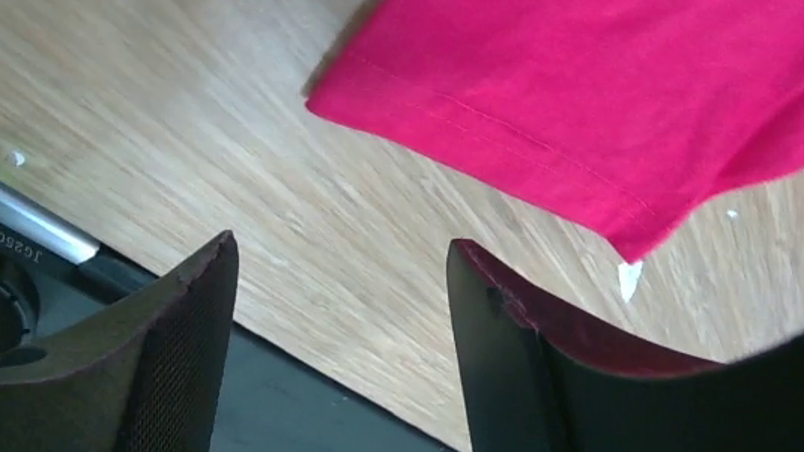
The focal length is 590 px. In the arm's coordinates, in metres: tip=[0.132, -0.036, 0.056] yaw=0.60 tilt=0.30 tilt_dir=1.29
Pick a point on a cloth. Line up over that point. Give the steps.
Cloth: at (606, 41)
Spot straight below the gripper: (311, 136)
Offset right in the picture ≈ 0.095 m
Offset up in the picture ≈ 0.025 m
Picture right, in the arm's axes = (cos(yaw), sin(yaw)) = (cos(0.60), sin(0.60)) = (0.825, 0.565)
Picture up, in the arm's axes = (-sin(yaw), cos(yaw)) = (-0.565, 0.825)
Move = offset right * picture right + offset up * picture up = 0.095 * (0.825, 0.565) + 0.025 * (-0.565, 0.825) = (0.064, 0.074) m
Goal = tip + move = (0.132, -0.036) + (0.064, 0.074) = (0.196, 0.038) m
Length of the move = sqrt(0.064^2 + 0.074^2) = 0.098 m
Lined up before moving (within 0.02 m)? 0.098 >= 0.02, so no
